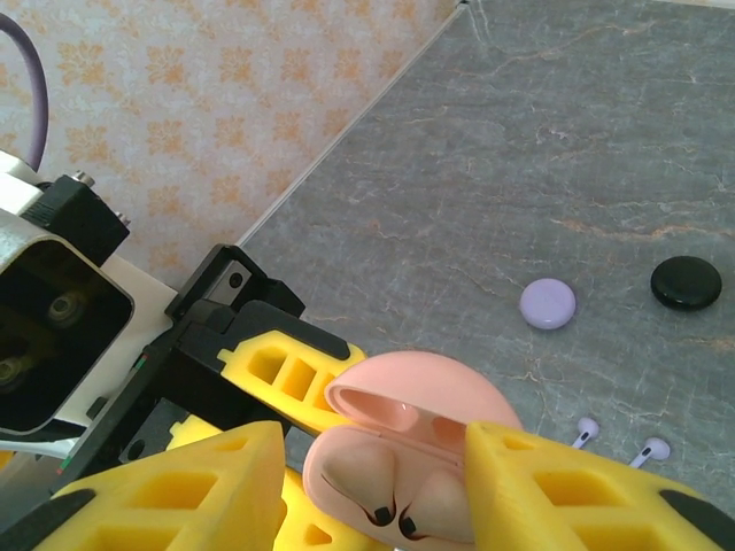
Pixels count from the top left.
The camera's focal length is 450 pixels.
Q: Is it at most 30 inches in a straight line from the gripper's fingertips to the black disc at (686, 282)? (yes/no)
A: yes
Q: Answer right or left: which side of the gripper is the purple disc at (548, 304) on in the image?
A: right
